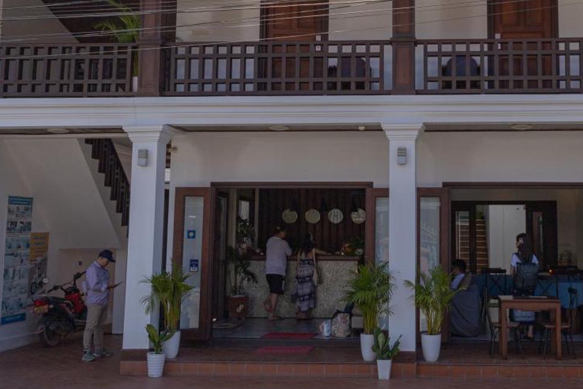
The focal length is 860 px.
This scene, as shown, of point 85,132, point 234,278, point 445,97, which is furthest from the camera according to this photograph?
point 234,278

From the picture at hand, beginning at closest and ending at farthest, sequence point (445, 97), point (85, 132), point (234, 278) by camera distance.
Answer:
point (445, 97), point (85, 132), point (234, 278)

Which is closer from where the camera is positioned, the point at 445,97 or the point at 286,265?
the point at 445,97

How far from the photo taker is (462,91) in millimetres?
11774

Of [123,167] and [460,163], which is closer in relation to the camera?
[460,163]

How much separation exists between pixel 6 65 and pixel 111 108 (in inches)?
94.2

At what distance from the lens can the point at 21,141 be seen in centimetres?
1460

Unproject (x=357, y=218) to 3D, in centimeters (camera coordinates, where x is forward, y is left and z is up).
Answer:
(1775, -136, -48)

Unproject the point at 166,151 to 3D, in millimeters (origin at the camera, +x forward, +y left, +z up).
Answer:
(13582, 1889, 668)

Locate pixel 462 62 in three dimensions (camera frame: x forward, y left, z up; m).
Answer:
(12.49, -2.52, 1.94)

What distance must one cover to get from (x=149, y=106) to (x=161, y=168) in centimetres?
88

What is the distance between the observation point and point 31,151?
1488 centimetres

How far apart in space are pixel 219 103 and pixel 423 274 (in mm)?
3787

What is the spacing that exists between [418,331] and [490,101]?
10.9 ft

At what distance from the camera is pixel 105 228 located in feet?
53.2

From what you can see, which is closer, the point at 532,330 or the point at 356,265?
the point at 532,330

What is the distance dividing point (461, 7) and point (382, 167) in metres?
2.75

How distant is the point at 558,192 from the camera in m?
16.8

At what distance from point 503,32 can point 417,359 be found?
16.4 ft

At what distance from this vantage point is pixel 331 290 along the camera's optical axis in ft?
52.4

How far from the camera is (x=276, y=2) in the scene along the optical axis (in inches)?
530

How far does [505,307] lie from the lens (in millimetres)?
11892

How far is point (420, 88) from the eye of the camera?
1260 cm
